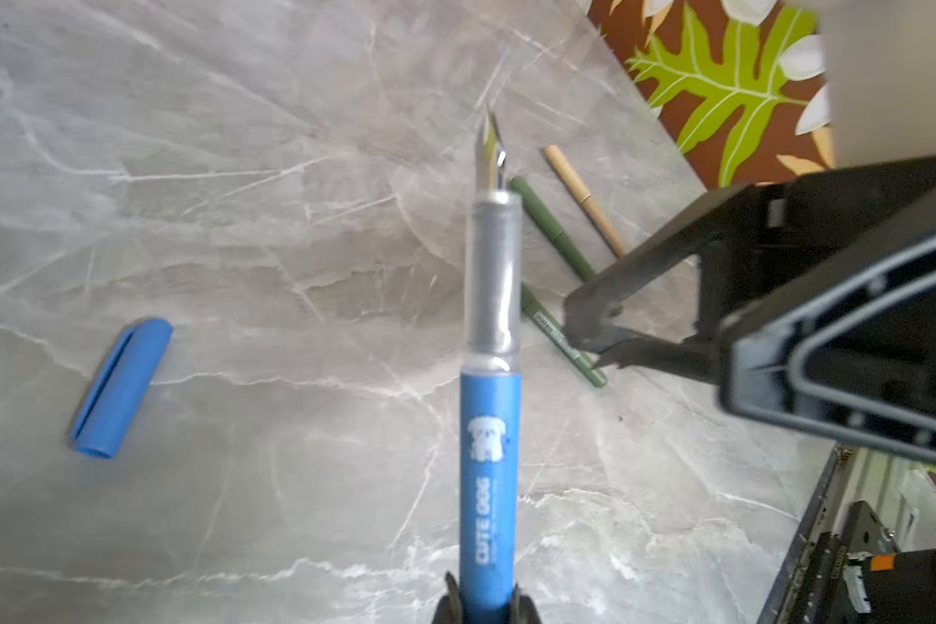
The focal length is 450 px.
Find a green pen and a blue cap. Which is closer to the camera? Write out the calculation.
Green pen: pixel (552, 226), depth: about 37.5 cm
Blue cap: pixel (122, 390), depth: about 18.0 cm
Depths: 18.0 < 37.5
Closer to the camera: blue cap
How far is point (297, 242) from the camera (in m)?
0.259
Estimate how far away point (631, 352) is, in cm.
14.2
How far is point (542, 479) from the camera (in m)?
0.279
